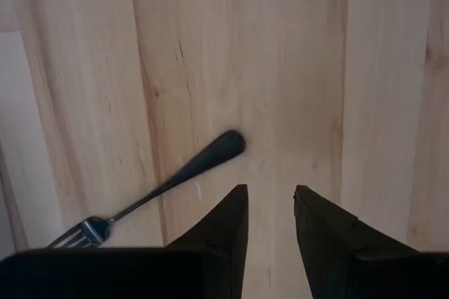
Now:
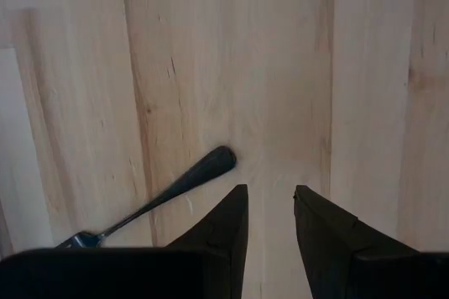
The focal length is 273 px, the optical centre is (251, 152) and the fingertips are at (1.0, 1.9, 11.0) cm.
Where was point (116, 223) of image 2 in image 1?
[125, 208]
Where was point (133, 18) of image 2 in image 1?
out of view
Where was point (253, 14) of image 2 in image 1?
out of view
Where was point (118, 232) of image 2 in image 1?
[128, 217]
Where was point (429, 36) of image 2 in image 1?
out of view
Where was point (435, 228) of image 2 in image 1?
[448, 215]
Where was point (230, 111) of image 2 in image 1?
[239, 94]
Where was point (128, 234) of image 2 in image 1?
[138, 219]
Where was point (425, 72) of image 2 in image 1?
[444, 51]
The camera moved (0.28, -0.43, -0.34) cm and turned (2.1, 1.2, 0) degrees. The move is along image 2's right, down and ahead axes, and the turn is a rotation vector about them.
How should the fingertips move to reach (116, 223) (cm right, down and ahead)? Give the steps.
Same point in image 1: (125, 208)
Lens distortion: small
Without the rotation = (125, 208) rotated by (-2.1, -1.2, 0) degrees = (117, 219)
Parallax in y = 219 - 223 = -4 px, too small to triangulate
Depth by eye ≈ 22.0 cm
Right of the camera = (x - centre x) · depth / focal length = (116 - 251) · 22.0 / 273 = -10.9 cm
Down from the camera = (y - centre y) · depth / focal length = (223 - 152) · 22.0 / 273 = 5.7 cm
Offset = (right, down, depth) - fingertips = (-10.9, 5.7, 22.0) - (1.0, 1.9, 11.0) = (-11.9, 3.8, 11.0) cm
Would closing now pinch that exact spot? no
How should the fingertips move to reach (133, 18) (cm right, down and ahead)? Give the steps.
Same point in image 1: out of view, so can't triangulate
Depth by eye ≈ 18.8 cm
Right of the camera ≈ -8.3 cm
Down from the camera ≈ -9.3 cm
Offset = (right, down, depth) - fingertips = (-8.3, -9.3, 18.8) - (1.0, 1.9, 11.0) = (-9.3, -11.2, 7.8) cm
Would closing now pinch that exact spot? no
